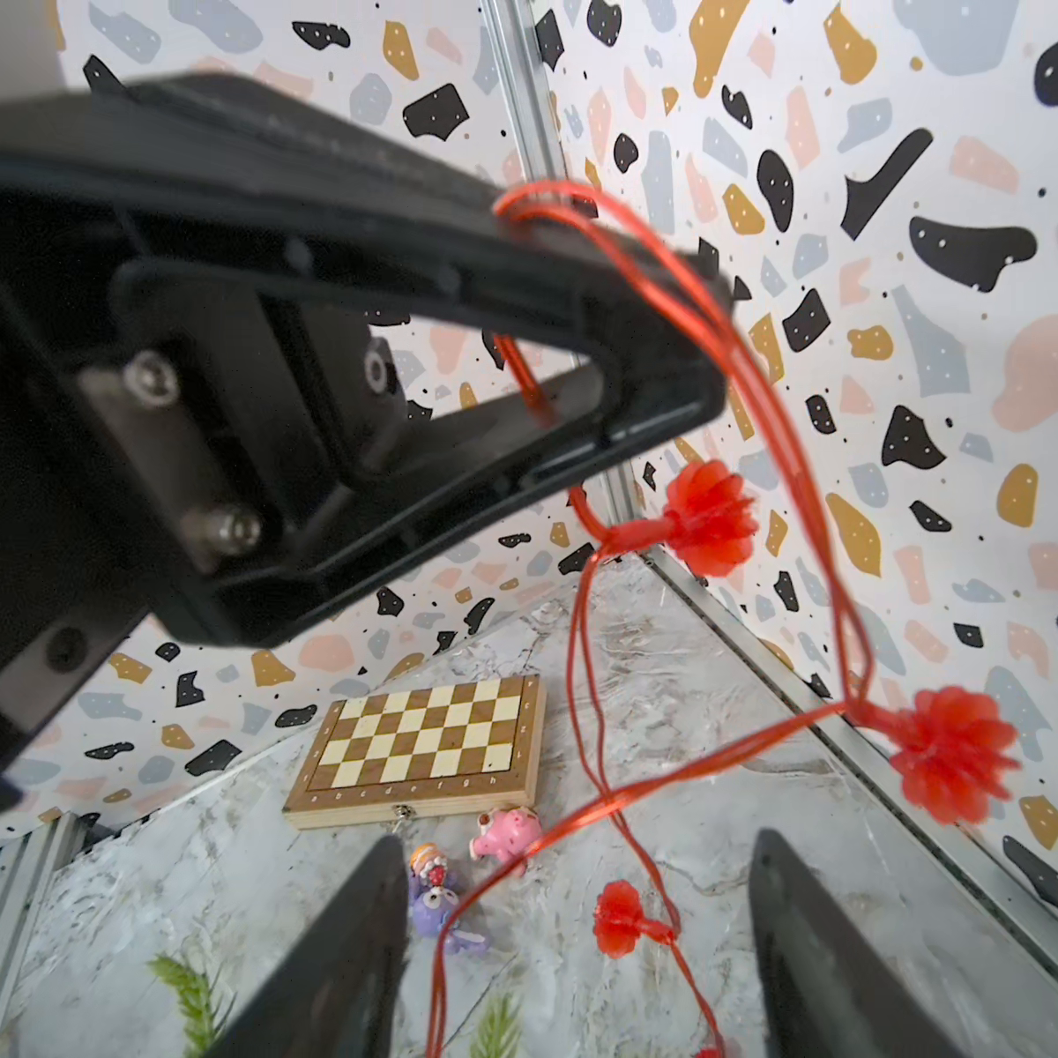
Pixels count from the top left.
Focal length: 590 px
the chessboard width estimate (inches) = 5
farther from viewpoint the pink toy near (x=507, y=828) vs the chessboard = chessboard
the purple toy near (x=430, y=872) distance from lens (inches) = 18
